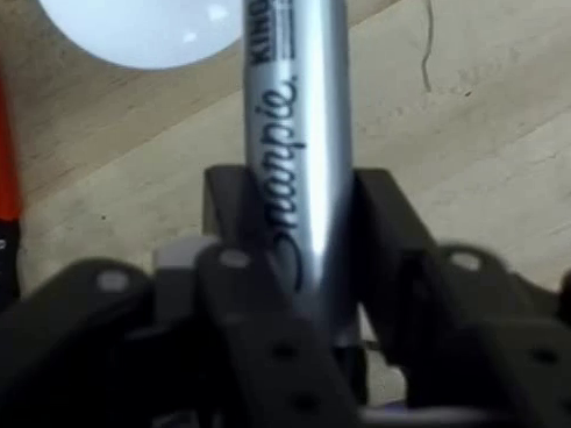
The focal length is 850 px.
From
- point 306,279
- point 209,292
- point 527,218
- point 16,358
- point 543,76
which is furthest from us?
point 527,218

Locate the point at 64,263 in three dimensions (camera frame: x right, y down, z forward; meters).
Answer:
(-0.096, 0.022, 0.366)

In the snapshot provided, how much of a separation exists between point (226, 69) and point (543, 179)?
16.9cm

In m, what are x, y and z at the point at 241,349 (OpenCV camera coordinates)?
(-0.005, 0.015, 0.100)

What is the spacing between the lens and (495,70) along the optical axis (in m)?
0.380

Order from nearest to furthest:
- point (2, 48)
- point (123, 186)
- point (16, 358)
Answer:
1. point (16, 358)
2. point (2, 48)
3. point (123, 186)

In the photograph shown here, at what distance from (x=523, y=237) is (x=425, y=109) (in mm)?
97

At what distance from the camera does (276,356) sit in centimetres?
9.9

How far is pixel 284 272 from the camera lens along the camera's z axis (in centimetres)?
16.0

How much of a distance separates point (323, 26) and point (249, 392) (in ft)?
0.294

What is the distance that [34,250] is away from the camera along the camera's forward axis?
357 mm

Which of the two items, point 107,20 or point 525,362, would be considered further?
point 107,20

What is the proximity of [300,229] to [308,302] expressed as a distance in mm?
13

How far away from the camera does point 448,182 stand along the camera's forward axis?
405 mm

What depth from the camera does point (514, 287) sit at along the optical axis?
0.130 m

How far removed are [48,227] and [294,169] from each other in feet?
0.716

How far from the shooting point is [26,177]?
1.106ft

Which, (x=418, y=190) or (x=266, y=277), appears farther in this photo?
(x=418, y=190)

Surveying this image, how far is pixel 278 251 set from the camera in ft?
0.525

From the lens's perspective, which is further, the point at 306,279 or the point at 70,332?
the point at 306,279

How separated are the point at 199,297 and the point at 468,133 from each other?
11.40 inches

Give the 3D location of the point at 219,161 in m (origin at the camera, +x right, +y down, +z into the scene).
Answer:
(-0.028, -0.022, 0.361)

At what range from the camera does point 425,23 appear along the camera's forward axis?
1.167 ft
